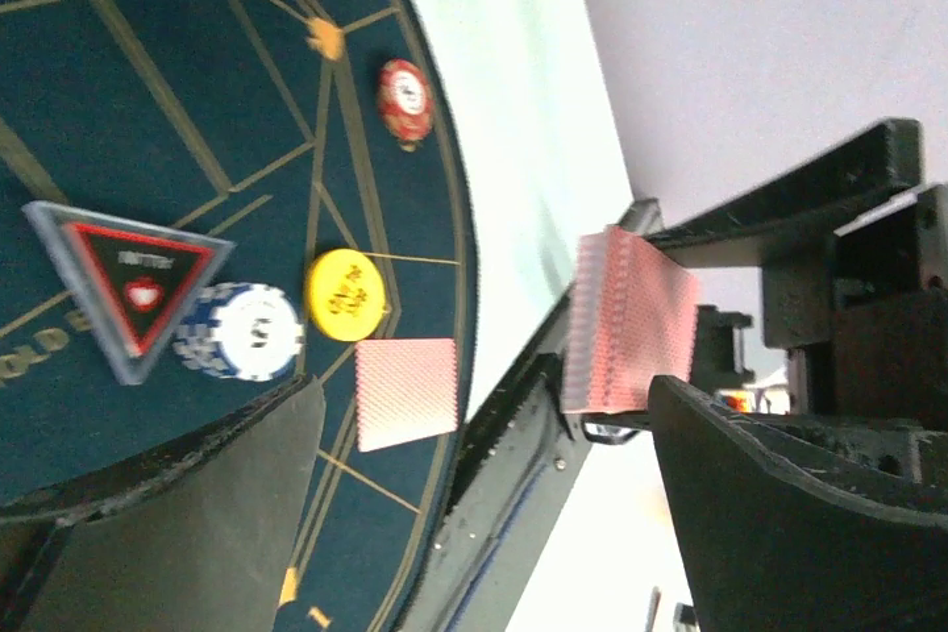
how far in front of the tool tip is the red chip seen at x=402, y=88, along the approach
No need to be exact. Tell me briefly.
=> Around 10 inches to go.
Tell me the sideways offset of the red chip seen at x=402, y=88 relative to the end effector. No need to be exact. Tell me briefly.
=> For the red chip seen at x=402, y=88: 2 inches left.
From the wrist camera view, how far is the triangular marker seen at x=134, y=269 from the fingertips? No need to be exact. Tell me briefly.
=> Approximately 6 inches.
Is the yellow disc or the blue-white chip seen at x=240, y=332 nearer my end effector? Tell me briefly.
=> Looks like the blue-white chip.
